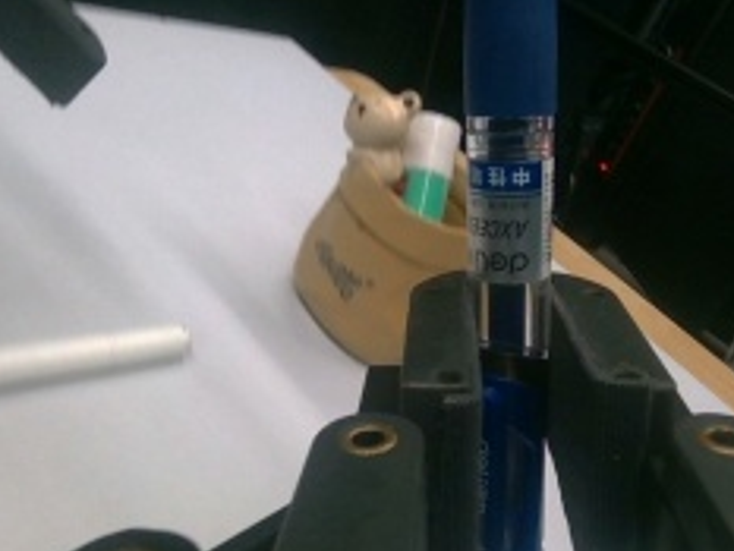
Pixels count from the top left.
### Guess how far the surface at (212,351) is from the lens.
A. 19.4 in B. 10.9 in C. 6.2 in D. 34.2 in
B.

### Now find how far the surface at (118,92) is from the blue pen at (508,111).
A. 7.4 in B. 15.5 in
B.

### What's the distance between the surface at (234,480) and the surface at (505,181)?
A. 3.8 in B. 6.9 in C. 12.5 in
B.

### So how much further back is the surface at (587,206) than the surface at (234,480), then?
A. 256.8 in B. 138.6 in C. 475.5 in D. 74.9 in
D.

